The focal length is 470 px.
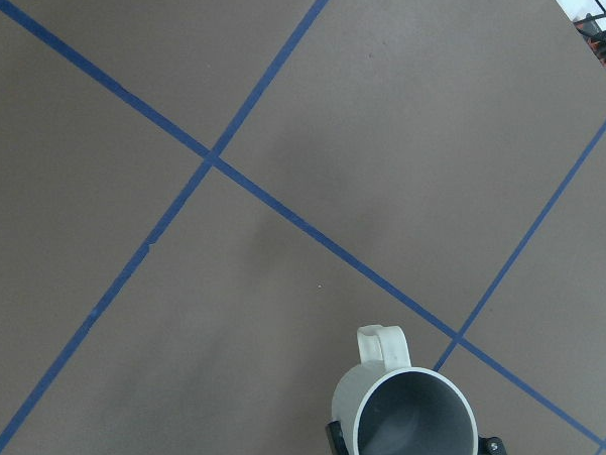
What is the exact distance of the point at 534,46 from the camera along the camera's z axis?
55.8 centimetres

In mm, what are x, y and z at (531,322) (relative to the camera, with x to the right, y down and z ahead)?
(319, 132, 650)

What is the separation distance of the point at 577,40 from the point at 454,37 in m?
0.184

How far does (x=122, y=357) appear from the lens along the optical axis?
46.8 cm

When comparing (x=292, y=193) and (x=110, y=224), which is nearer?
(x=110, y=224)

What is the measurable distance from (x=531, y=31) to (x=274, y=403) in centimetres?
53.1

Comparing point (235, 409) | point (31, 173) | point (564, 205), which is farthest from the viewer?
point (564, 205)

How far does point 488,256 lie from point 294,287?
0.263 meters

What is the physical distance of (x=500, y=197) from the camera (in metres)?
0.587

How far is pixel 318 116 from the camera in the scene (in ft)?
1.594

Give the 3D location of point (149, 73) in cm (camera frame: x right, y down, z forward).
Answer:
(-13.9, -14.0, 42.5)

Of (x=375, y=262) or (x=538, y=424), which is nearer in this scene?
(x=375, y=262)

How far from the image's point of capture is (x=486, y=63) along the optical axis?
1.772 ft

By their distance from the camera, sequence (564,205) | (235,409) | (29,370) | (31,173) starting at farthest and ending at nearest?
1. (564,205)
2. (235,409)
3. (29,370)
4. (31,173)

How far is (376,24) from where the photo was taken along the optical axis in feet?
1.597

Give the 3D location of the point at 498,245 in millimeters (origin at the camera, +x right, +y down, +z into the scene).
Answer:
(253, 23, 601)

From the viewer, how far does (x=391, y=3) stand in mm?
487

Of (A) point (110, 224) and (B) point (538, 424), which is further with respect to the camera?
(B) point (538, 424)

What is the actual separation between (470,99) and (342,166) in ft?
0.585

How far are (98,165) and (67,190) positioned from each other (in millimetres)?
35

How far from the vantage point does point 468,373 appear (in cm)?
62.8

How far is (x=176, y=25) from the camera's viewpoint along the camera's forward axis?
1.392ft

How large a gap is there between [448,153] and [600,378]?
1.550 feet
